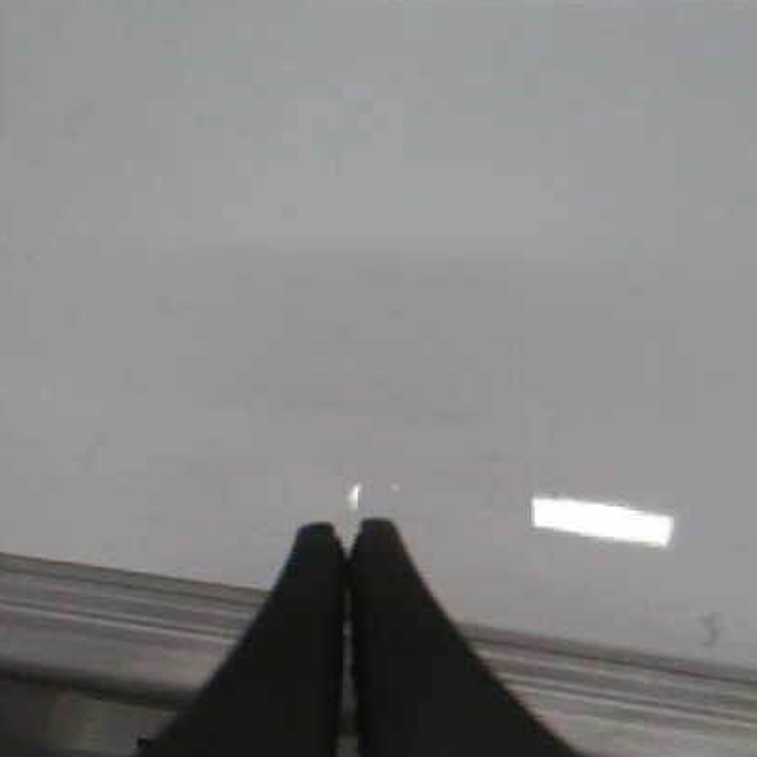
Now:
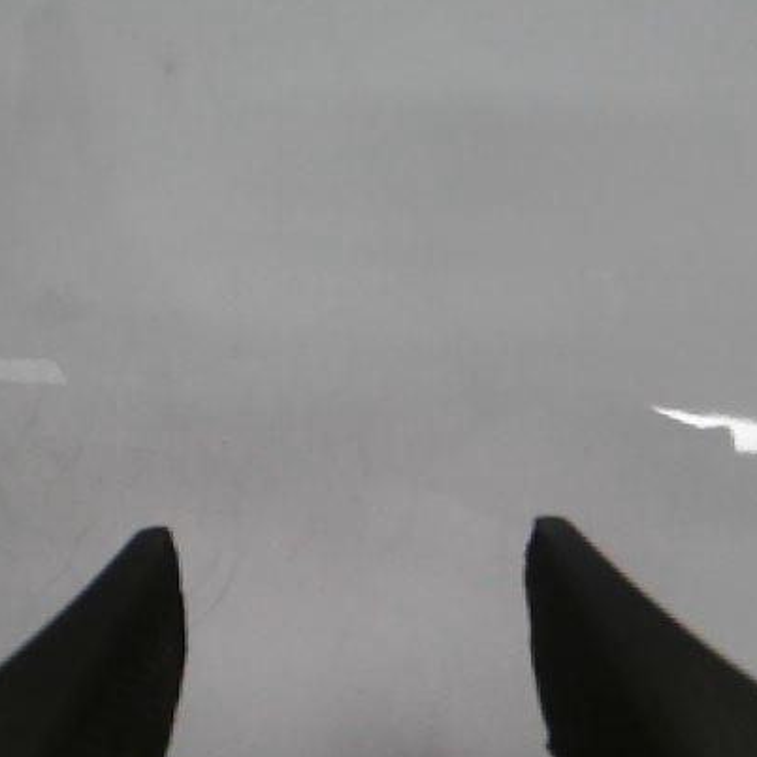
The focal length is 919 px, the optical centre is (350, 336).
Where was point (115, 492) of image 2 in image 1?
out of view
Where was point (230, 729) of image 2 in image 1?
out of view
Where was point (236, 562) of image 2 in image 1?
[0, 140]
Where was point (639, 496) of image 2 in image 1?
[561, 21]
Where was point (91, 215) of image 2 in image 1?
out of view
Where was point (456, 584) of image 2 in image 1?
[309, 156]
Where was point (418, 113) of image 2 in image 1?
out of view
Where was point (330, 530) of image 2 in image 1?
[137, 89]
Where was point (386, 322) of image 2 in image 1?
out of view
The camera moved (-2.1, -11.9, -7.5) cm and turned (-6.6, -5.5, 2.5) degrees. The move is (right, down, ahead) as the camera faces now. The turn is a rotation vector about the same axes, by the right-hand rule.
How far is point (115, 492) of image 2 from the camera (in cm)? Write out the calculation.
Match in image 1: out of view, so can't triangulate
Depth by eye ~ 26.3 cm
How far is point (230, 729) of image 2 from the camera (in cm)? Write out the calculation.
Match in image 1: out of view, so can't triangulate
Depth by eye ~ 25.9 cm
